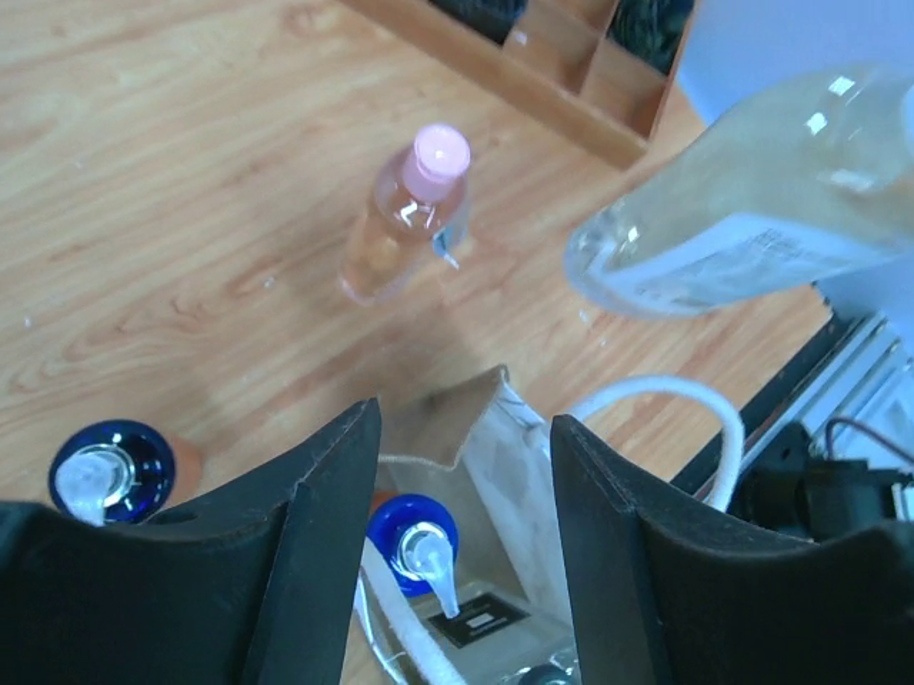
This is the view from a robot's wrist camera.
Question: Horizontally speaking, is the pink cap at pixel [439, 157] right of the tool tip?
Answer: no

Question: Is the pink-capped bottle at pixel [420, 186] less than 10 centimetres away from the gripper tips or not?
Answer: no

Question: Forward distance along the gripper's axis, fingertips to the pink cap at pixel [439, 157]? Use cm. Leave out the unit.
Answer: 18.1

